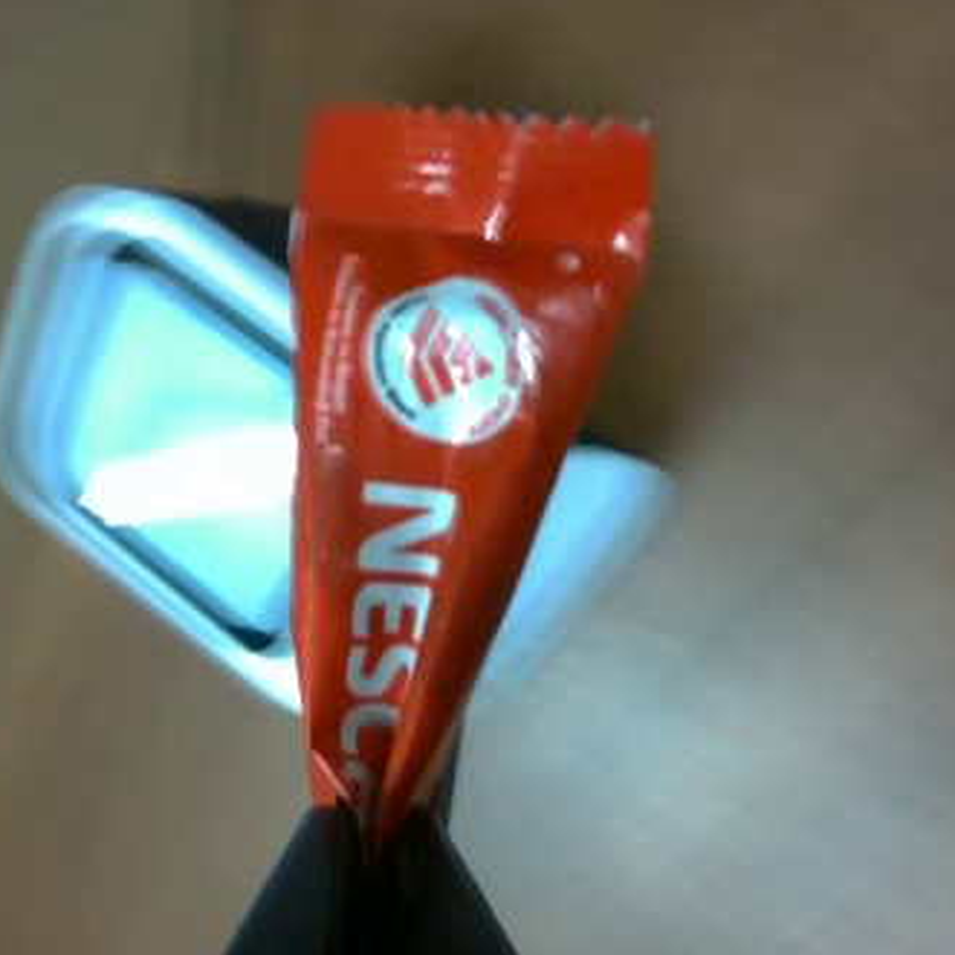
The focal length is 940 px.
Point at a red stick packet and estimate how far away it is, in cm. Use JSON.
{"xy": [470, 250], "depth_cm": 8.6}
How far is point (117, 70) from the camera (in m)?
0.28
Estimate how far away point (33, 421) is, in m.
0.22
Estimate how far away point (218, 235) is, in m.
0.19
